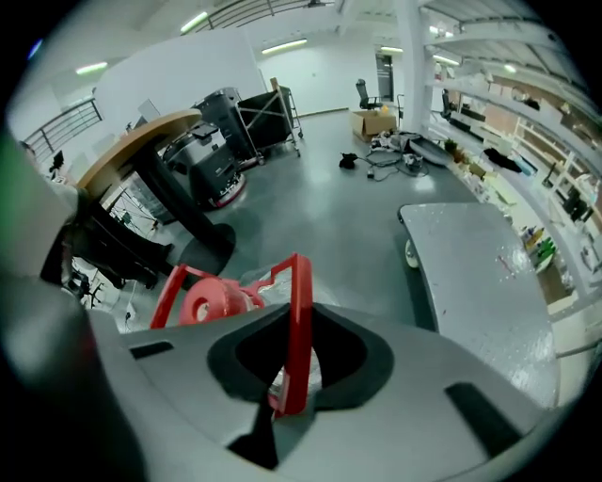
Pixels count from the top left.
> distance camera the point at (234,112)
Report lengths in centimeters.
The camera is 122.6 centimeters from the point at (234,112).
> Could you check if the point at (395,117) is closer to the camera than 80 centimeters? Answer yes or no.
No.
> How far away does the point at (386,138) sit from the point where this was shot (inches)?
That's 46.4 inches.
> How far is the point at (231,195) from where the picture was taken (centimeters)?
128.1 centimeters, roughly.
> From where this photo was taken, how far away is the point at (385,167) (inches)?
That's 40.8 inches.
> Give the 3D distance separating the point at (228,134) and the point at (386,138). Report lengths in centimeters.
The distance is about 179.4 centimeters.
